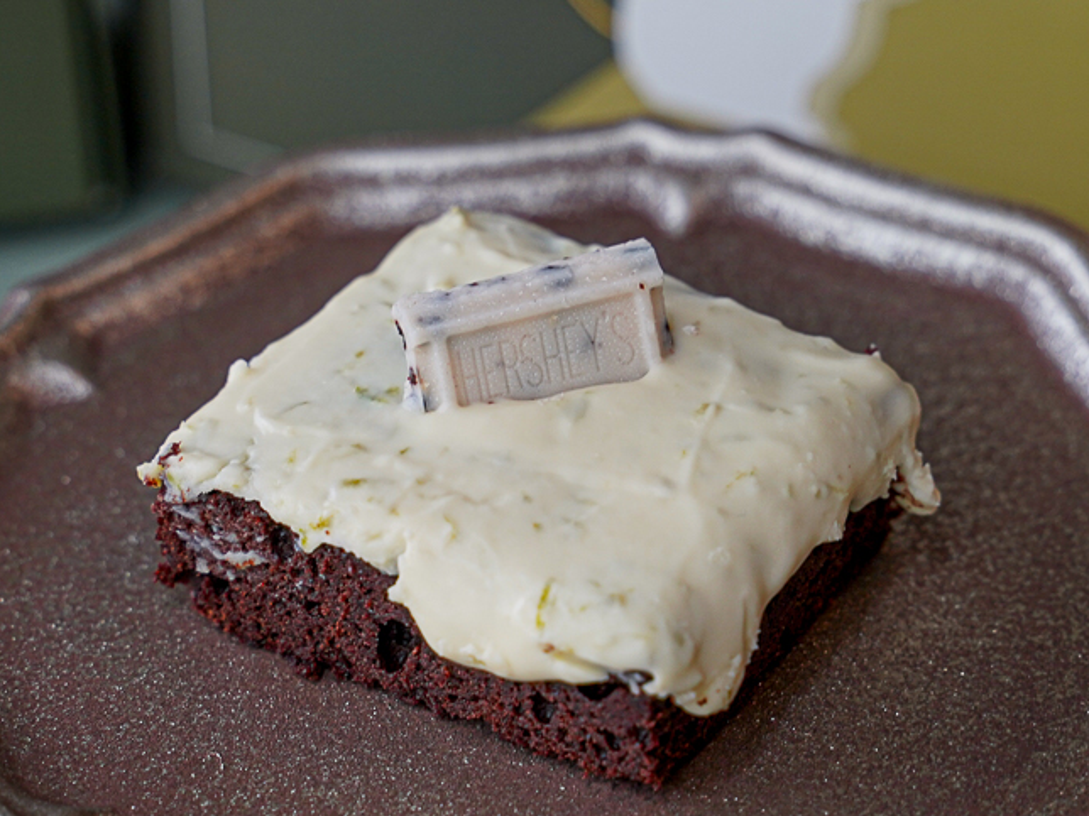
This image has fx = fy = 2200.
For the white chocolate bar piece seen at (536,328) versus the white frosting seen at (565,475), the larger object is the white frosting.
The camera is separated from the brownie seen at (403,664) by 28.7 centimetres.
